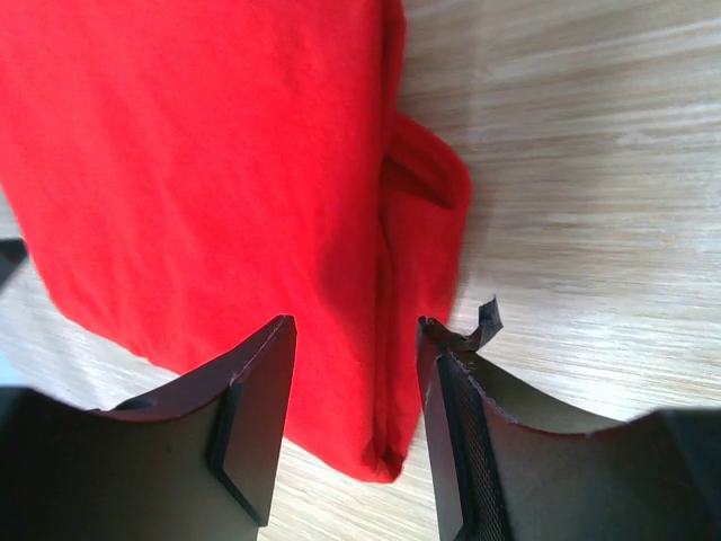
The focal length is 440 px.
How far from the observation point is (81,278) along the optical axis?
27.0 cm

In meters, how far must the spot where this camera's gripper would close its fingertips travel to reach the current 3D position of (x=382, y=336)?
0.026

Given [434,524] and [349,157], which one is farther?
[434,524]

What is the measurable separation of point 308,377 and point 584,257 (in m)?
0.120

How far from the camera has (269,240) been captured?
0.177 meters

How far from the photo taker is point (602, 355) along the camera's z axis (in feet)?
0.479

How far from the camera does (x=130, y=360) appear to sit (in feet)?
1.222

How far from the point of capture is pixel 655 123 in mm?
108

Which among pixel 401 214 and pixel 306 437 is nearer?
pixel 401 214

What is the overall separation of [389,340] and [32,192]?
23.2 centimetres

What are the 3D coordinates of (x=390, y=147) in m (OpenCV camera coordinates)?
(0.009, -0.039, 0.141)

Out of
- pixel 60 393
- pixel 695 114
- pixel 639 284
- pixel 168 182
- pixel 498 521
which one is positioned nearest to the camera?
pixel 498 521

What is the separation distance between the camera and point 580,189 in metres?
0.125

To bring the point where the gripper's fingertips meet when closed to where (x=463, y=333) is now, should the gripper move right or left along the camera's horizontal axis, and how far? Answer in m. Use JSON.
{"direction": "right", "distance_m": 0.042}

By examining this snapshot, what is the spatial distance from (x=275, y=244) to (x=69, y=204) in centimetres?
14.9

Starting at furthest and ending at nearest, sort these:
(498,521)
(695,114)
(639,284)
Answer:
(639,284), (695,114), (498,521)

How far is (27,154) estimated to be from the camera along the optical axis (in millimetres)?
243

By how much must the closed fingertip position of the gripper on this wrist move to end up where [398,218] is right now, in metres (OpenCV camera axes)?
(0.015, -0.036, 0.001)

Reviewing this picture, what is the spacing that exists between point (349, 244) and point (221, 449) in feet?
0.299

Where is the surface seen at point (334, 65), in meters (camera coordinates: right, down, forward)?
(-0.008, -0.061, 0.130)

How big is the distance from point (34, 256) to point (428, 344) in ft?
0.934

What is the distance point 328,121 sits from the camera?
0.139 meters

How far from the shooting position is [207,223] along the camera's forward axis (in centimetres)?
19.3

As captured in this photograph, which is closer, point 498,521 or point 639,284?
point 498,521

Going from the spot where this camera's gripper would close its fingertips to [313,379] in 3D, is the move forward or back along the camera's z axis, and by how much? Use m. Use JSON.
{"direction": "forward", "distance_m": 0.043}

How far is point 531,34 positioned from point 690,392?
0.118 m

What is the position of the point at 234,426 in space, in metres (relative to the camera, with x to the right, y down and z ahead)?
(-0.023, 0.028, 0.080)
